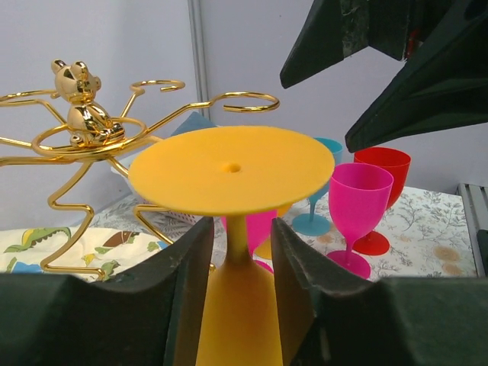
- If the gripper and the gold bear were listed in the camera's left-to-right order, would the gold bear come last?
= no
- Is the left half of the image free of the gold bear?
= no
